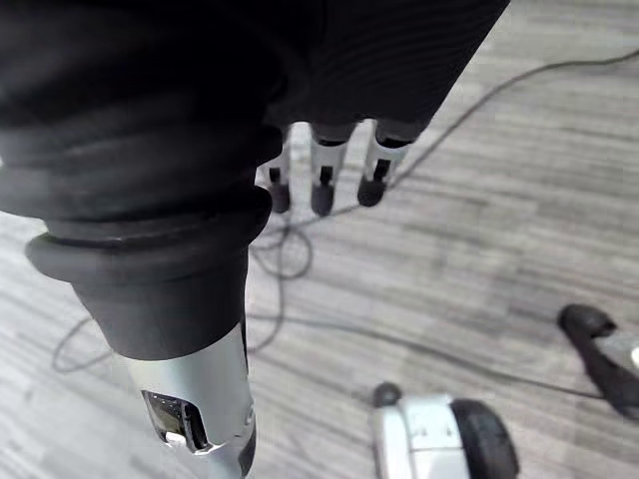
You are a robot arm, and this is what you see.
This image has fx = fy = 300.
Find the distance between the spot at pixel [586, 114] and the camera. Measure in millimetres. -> 603mm
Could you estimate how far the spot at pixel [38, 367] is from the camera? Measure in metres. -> 0.847m
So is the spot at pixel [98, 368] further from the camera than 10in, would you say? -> Yes
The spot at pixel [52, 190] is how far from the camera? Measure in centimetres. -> 4.1cm
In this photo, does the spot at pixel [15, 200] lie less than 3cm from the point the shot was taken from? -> No
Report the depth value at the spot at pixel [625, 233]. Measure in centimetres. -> 54.1cm
